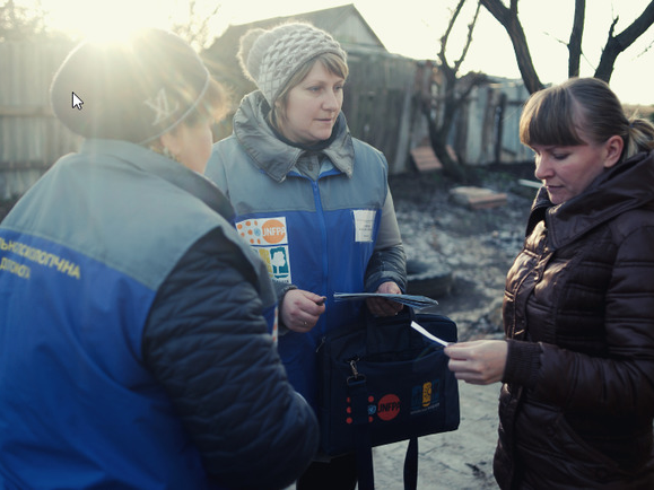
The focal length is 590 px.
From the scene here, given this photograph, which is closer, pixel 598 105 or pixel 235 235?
pixel 235 235

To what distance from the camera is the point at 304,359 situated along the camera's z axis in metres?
2.24

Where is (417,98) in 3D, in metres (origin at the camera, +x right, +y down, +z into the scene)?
(2.15, -3.48, 14.08)

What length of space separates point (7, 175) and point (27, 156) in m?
0.41

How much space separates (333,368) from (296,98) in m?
1.02

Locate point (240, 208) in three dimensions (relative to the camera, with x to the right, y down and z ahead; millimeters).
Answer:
(-321, -136, 2198)

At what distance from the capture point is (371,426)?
2.13m

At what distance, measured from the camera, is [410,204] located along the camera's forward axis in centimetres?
1135

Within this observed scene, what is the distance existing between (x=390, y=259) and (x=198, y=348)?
147cm

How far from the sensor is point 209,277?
1.15 meters

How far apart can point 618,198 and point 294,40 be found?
128cm

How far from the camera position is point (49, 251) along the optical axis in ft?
3.90

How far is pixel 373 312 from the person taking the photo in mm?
2226

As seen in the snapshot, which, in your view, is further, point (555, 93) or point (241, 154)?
point (241, 154)

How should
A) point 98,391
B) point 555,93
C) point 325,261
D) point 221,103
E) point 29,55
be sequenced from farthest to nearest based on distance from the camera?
1. point 29,55
2. point 325,261
3. point 555,93
4. point 221,103
5. point 98,391

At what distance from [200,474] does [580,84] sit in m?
1.44

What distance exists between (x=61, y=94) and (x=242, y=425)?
79 cm

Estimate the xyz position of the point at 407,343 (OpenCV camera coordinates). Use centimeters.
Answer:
(30, 37, 225)

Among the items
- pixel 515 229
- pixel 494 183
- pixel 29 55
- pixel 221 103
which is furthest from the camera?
pixel 494 183

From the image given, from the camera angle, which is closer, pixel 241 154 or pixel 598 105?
pixel 598 105

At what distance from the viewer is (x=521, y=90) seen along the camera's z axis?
18.2 meters

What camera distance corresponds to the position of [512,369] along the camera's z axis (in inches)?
62.9

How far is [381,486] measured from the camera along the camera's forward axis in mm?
3086
